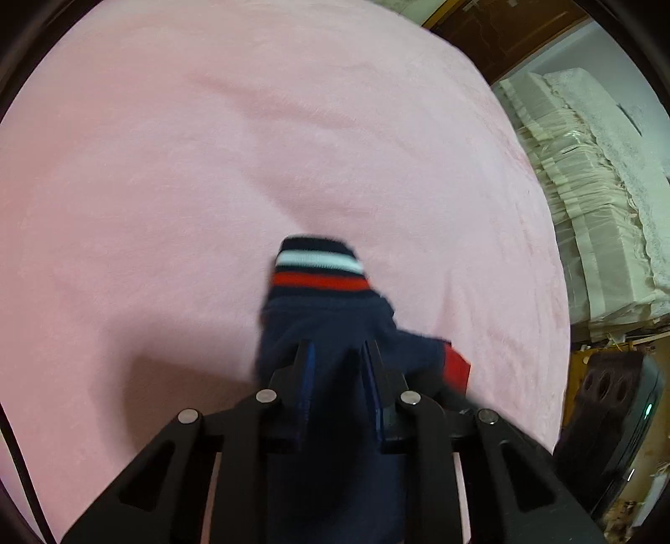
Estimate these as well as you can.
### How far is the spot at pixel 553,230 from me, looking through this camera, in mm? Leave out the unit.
489

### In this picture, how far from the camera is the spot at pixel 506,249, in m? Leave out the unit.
0.324

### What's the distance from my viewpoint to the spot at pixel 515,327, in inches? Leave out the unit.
11.4

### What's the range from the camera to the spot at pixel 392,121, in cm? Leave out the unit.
29.0

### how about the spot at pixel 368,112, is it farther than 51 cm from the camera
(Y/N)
N.

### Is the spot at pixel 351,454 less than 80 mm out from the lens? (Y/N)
N.

